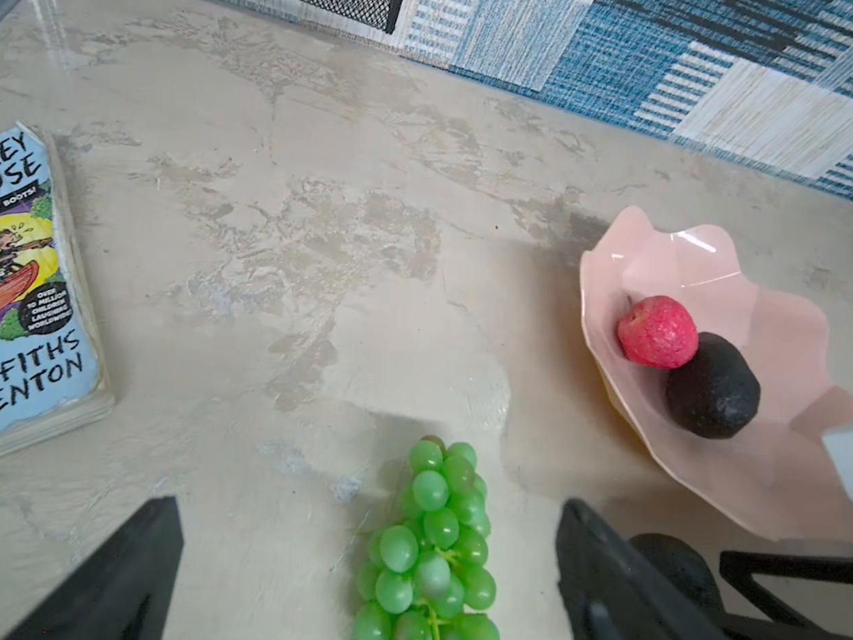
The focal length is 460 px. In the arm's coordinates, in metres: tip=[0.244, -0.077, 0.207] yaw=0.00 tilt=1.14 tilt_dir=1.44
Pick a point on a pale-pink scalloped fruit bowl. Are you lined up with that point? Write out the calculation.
Pale-pink scalloped fruit bowl: pixel (765, 473)
Going straight down, the gripper lands at: (262, 601)
Gap right in the picture: about 0.357 m
Gap up in the picture: about 0.073 m
Picture right, in the arm's axes = (cos(yaw), sin(yaw)) = (cos(0.00), sin(0.00)) = (1.000, 0.000)
Picture up, in the arm's axes = (-sin(yaw), cos(yaw)) = (0.000, 1.000)
Move = gap right * picture right + gap up * picture up = 0.357 * (1.000, 0.000) + 0.073 * (0.000, 1.000) = (0.357, 0.073) m
Goal = tip + move = (0.244, -0.077) + (0.357, 0.073) = (0.601, -0.004) m
Length of the move = sqrt(0.357^2 + 0.073^2) = 0.364 m
Lined up (within 0.02 m)? 0.364 >= 0.02, so no
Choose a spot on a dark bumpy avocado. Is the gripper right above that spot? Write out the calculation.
Dark bumpy avocado: pixel (714, 391)
Going straight down, the gripper lands at: (262, 601)
Gap right in the picture: about 0.306 m
Gap up in the picture: about 0.116 m
Picture right, in the arm's axes = (cos(yaw), sin(yaw)) = (cos(0.00), sin(0.00)) = (1.000, 0.000)
Picture up, in the arm's axes = (-sin(yaw), cos(yaw)) = (0.000, 1.000)
Move = gap right * picture right + gap up * picture up = 0.306 * (1.000, 0.000) + 0.116 * (0.000, 1.000) = (0.306, 0.116) m
Goal = tip + move = (0.244, -0.077) + (0.306, 0.116) = (0.550, 0.039) m
Length of the move = sqrt(0.306^2 + 0.116^2) = 0.327 m
Lined up (within 0.02 m)? 0.327 >= 0.02, so no
